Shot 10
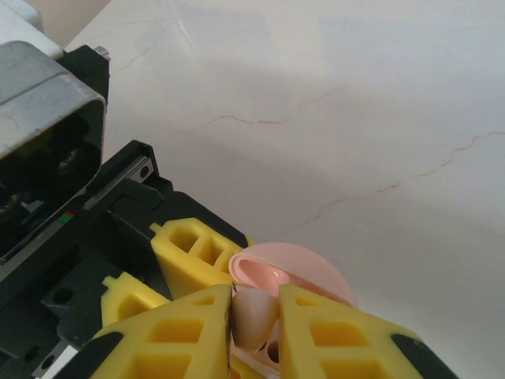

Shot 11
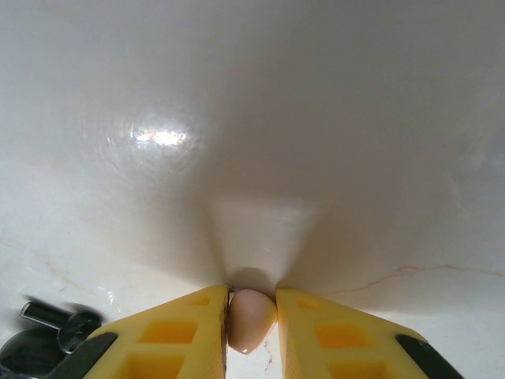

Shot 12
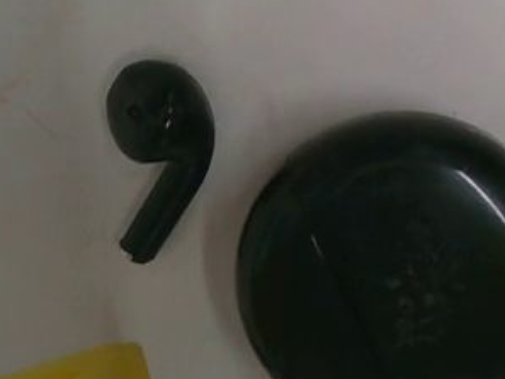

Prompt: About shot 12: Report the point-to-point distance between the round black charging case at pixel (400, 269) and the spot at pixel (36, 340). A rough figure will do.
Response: About 0.07 meters, straight-line.

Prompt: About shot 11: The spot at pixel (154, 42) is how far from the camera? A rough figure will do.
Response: About 0.05 meters.

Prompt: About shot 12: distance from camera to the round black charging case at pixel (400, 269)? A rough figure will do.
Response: 0.09 meters or so.

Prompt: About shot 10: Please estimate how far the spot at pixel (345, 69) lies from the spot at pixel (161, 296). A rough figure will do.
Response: roughly 0.29 meters

